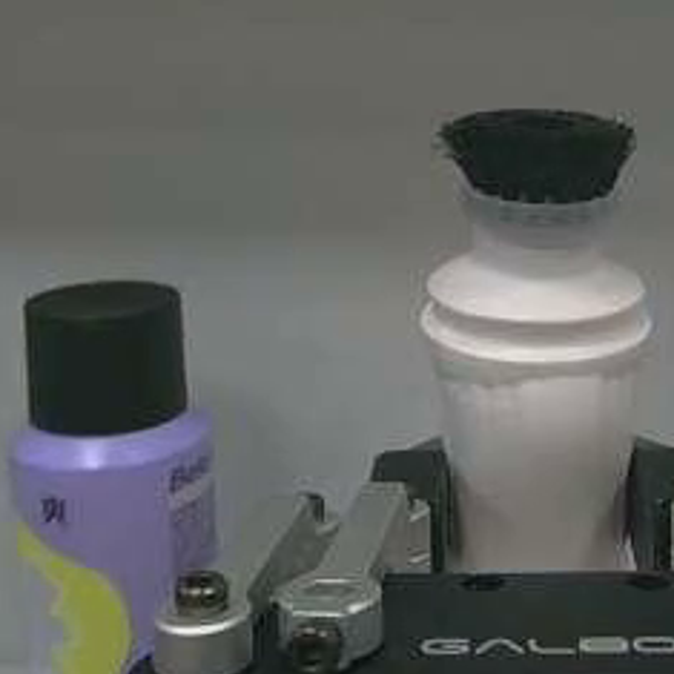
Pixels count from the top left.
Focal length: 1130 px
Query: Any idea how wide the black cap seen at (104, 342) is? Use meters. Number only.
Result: 0.032
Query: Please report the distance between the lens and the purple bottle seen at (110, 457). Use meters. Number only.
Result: 0.242
